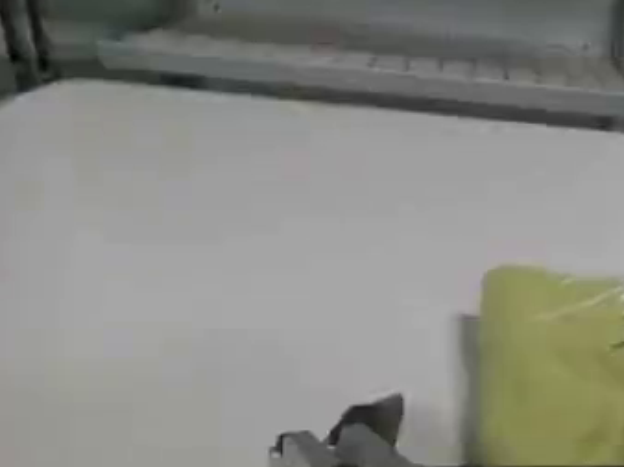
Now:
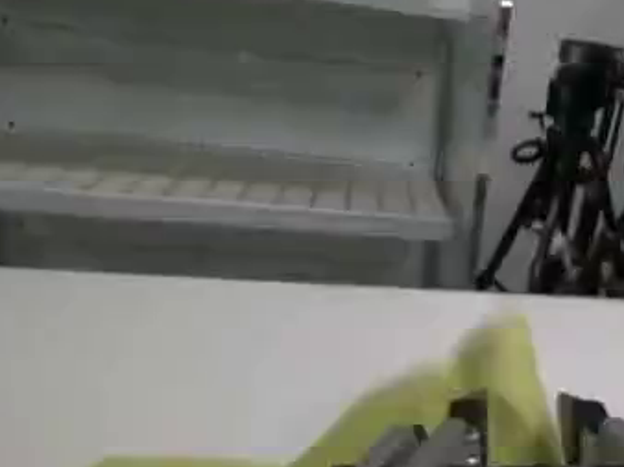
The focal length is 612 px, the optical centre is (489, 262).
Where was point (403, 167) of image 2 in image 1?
[577, 48]
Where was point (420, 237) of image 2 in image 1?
[609, 112]
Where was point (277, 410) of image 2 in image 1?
[618, 220]
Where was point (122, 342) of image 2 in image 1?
[445, 161]
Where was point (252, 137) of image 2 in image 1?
[430, 19]
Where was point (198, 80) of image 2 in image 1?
out of view
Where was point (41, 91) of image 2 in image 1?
out of view
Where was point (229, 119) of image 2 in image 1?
out of view
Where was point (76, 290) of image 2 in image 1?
[378, 122]
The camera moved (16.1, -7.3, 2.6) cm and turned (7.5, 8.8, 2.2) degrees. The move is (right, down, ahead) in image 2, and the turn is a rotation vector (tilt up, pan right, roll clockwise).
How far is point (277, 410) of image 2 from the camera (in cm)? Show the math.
Match in image 1: (618, 220)
Lens distortion: small
With the camera's turn undone = (618, 220) rotated by (-7.5, -8.8, -2.2) degrees = (522, 297)
Parallax in x = 522 - 277 = 245 px
Pixels from centre = 522 - 489 = 33 px
Depth = (focal length * move right - pixels from centre * move ahead) / parallax = (612 * 16.1 - 33 * 2.6) / 245 = (9853.2 - 85.8) / 245 = 9767.4 / 245 = 39.9 cm
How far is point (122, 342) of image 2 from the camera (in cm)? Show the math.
Match in image 1: (445, 161)
Lens distortion: small
With the camera's turn undone = (445, 161) rotated by (-7.5, -8.8, -2.2) degrees = (347, 244)
Parallax in x = 347 - 122 = 225 px
Pixels from centre = 347 - 489 = -142 px
Depth = (focal length * move right - pixels from centre * move ahead) / parallax = (612 * 16.1 - (-142) * 2.6) / 225 = (9853.2 - (-369.2)) / 225 = 10222.4 / 225 = 45.4 cm
